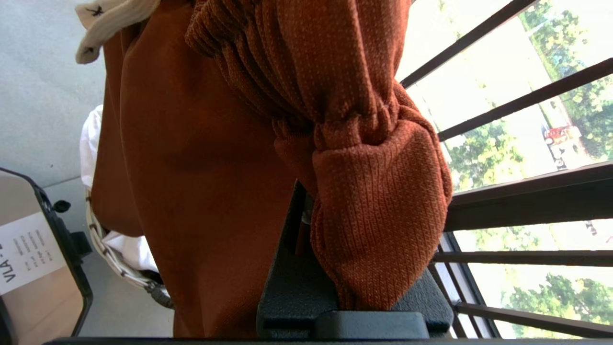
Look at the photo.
### How far off is the spot at [114, 245] from whoever took this picture? In centimeters, please. Leave out the unit.
49.4

### Identify whichever of the labelled box at pixel [29, 249] and the spot at [45, 31] lies farther from the camera.
spot at [45, 31]

### I need the actual distance from the spot at [24, 182] to the labelled box at pixel [29, 249], not the on-screen one. In centimeters, please. Leave out the unit.
12.2

### which one is more distant the spot at [24, 182] or the spot at [102, 314]
spot at [102, 314]

### Which is the more faraway one, the spot at [30, 77] or the spot at [53, 300]?
spot at [30, 77]

### What's the z-distance of the spot at [73, 69] from the camera? In centimeters, please. Leave out the unit.
83.0

